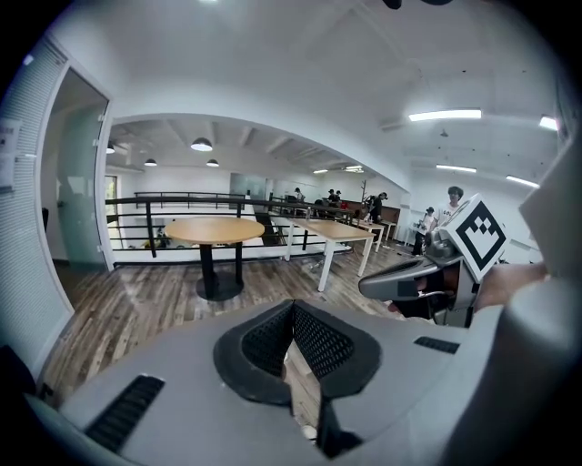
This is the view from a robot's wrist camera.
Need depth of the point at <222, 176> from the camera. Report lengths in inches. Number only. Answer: 236.4
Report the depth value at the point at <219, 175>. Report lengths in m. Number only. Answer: 5.939
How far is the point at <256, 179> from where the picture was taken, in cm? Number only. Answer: 688.6
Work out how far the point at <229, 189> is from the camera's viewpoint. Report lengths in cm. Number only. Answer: 631.5
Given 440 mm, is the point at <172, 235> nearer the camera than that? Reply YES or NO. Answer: NO
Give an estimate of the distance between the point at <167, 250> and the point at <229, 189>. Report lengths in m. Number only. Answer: 5.266
